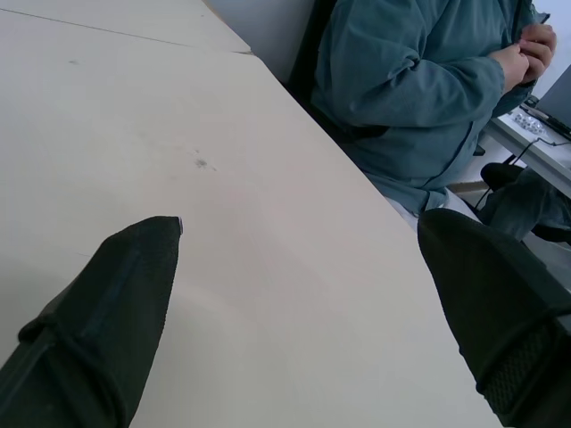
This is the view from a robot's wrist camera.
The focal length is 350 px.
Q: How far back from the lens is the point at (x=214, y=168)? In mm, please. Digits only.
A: 245
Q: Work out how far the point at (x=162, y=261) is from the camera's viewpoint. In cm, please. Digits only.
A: 8.6
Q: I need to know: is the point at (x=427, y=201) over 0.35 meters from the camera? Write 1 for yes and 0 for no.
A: 1
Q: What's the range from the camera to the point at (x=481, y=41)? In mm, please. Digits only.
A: 700
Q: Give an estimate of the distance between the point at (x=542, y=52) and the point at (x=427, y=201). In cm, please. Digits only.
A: 36.2
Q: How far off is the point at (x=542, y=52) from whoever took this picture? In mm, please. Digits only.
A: 691
